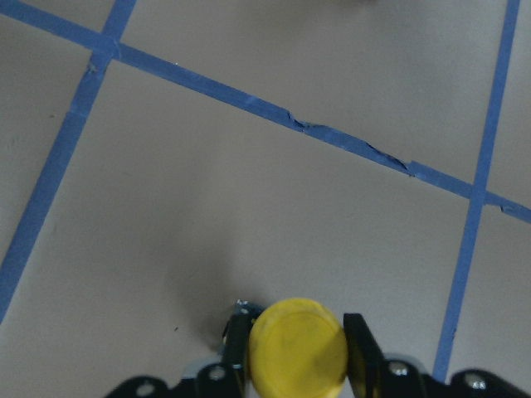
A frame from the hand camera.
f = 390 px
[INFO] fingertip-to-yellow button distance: 0.019 metres
